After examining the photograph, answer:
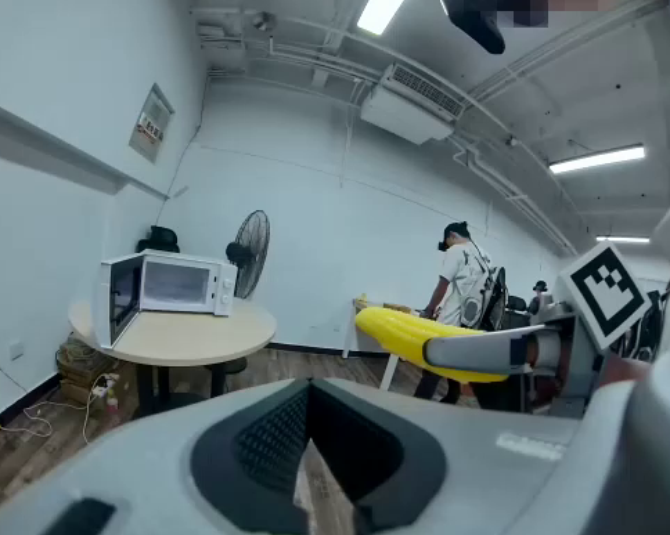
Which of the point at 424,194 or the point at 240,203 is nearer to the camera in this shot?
the point at 240,203

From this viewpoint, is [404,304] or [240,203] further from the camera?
[404,304]

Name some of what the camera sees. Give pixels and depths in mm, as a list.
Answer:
- microwave (173,288): 802 mm

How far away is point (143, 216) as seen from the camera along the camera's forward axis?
4.487ft

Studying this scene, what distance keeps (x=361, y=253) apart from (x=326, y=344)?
118.2cm

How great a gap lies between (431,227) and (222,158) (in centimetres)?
272.3

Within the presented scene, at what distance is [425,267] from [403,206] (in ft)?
2.83

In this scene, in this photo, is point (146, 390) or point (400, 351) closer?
point (400, 351)

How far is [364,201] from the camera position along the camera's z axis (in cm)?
244.6

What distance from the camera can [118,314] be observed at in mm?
439

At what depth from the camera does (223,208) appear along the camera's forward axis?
6.435ft

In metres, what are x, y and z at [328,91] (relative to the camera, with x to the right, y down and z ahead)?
(-0.012, -2.131, 2.133)

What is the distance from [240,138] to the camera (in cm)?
196.7

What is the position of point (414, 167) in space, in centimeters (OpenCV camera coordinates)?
(108.6, -133.3, 264.5)

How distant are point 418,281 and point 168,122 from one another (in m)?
3.32

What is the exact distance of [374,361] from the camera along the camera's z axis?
253.9 centimetres

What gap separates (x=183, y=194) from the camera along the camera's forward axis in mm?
1806

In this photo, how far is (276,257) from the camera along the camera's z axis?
2167mm
